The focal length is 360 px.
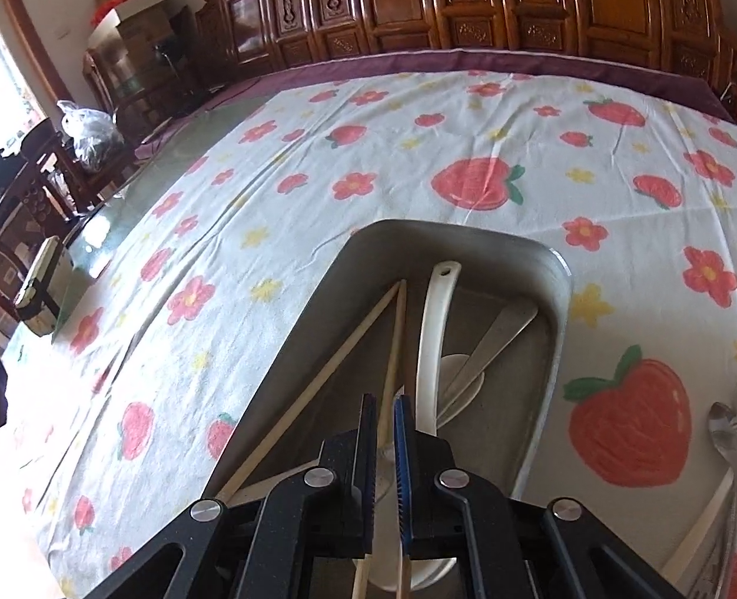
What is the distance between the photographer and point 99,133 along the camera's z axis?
1.223 m

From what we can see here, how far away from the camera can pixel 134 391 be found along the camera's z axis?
255 millimetres

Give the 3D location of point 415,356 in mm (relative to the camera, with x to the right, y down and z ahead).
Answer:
(27, 33, 205)

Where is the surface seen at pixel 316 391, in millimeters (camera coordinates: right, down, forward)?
(-28, 49, 187)

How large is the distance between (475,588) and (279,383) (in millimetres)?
138

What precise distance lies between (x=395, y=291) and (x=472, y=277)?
5.1 centimetres

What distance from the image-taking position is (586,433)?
6.01 inches

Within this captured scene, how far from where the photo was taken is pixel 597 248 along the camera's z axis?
0.718 feet

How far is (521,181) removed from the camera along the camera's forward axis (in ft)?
0.918

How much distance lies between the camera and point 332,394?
0.674ft

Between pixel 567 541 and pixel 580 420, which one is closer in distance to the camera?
pixel 567 541

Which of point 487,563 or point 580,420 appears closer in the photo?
point 487,563

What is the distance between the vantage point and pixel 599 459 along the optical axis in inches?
5.59

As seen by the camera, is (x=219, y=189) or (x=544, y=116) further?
(x=219, y=189)

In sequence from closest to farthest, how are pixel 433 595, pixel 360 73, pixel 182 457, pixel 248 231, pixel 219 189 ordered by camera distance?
pixel 433 595
pixel 182 457
pixel 248 231
pixel 219 189
pixel 360 73

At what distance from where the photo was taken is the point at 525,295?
19.6 centimetres

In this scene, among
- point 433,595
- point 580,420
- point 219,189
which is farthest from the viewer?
point 219,189

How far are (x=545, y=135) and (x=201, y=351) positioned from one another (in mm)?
382

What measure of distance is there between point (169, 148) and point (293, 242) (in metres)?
0.581

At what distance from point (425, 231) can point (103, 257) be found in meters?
0.500

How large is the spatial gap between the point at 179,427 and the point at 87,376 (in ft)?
0.566

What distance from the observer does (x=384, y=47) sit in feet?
3.451

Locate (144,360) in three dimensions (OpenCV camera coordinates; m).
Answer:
(-0.199, 0.051, 0.274)
